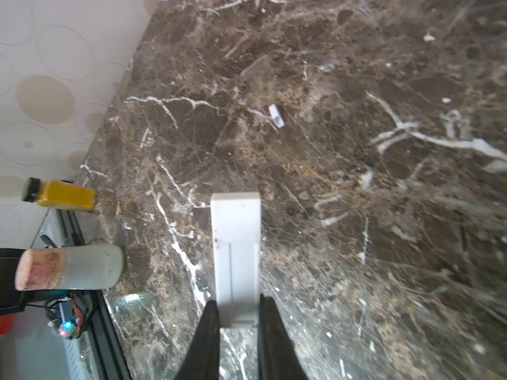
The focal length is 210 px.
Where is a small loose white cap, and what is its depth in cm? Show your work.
Position in the image: (276, 116)
Edge pixels: (271, 105), (281, 127)
Apparent size = √((281 − 271)² + (127 − 105)²) = 24 px
Real size ≈ 2.5 cm
Distance = focal length × real size ÷ apparent size = 210 × 2.5 ÷ 24 = 21.9 cm
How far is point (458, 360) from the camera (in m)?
0.13
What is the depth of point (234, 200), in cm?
7.5
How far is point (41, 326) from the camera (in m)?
0.46
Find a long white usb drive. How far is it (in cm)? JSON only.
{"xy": [236, 243], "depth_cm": 8.0}
